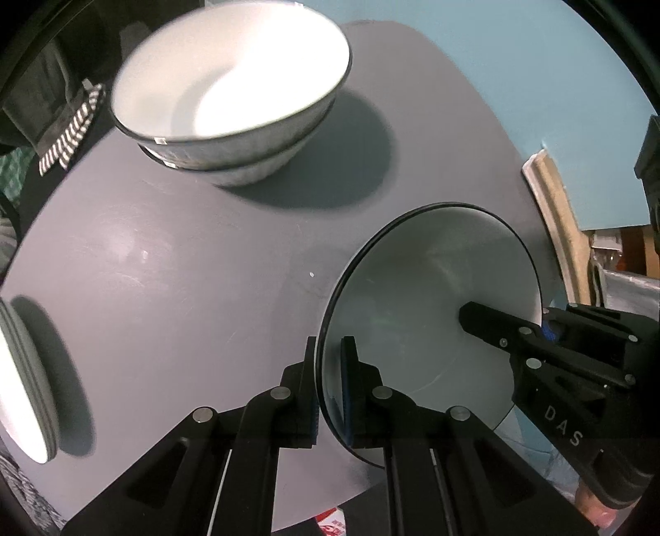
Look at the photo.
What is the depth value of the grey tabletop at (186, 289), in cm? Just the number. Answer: 14.0
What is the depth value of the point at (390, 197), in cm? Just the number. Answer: 16.6
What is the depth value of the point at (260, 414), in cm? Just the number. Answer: 6.7
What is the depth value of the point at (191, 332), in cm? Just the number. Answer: 14.1
